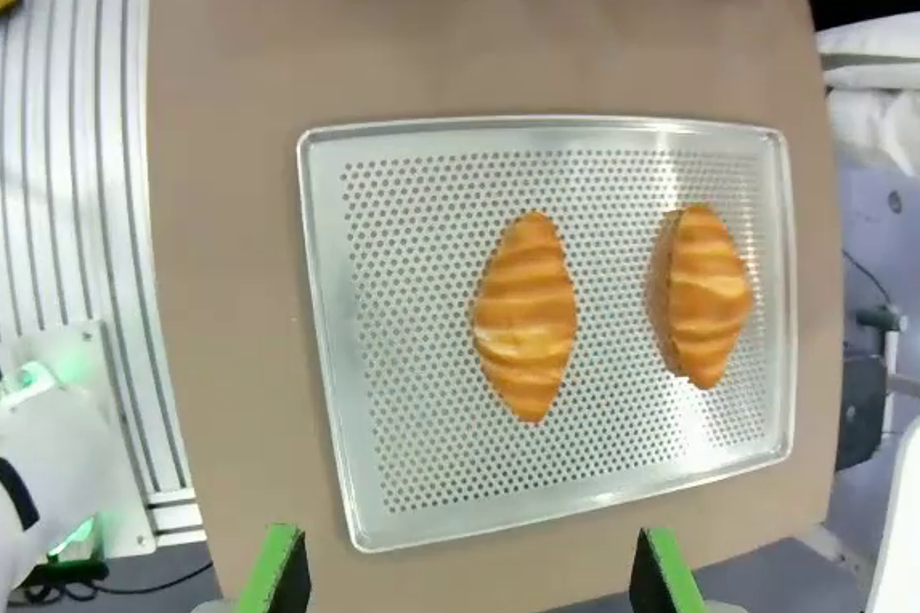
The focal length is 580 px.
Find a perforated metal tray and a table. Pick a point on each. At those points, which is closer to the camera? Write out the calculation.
Perforated metal tray: at (392, 442), depth: about 41.9 cm
Table: at (232, 217), depth: about 36.9 cm
Comparison: 36.9 < 41.9
Closer to the camera: table
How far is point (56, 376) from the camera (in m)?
0.460
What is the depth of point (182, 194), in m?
0.358
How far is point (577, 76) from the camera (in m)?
0.401
